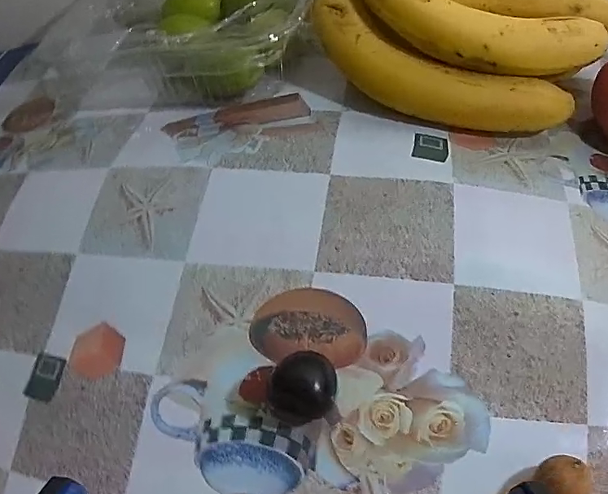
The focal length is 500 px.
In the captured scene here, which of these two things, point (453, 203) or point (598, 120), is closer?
point (453, 203)

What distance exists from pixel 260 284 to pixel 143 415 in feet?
0.270

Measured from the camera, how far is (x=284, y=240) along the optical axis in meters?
0.251

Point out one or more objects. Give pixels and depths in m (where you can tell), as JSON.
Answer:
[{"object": "clear plastic tray", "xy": [217, 22]}, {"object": "dark plum", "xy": [303, 384], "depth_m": 0.189}]

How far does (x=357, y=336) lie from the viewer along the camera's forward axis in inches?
8.65

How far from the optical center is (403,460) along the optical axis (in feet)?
0.613

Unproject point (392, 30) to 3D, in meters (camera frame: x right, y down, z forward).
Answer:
(0.055, -0.136, 0.289)

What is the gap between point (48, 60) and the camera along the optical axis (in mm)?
301

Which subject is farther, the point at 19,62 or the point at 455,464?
the point at 19,62

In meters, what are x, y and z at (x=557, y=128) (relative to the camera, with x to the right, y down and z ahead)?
(0.163, -0.083, 0.291)

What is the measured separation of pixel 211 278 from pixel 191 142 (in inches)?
3.97

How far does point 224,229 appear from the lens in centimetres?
25.8

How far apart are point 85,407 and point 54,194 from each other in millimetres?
144

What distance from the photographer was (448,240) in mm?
241

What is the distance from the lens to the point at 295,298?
233mm

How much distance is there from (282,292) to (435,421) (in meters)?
0.092

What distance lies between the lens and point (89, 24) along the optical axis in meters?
0.352

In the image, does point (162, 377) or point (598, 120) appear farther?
point (598, 120)
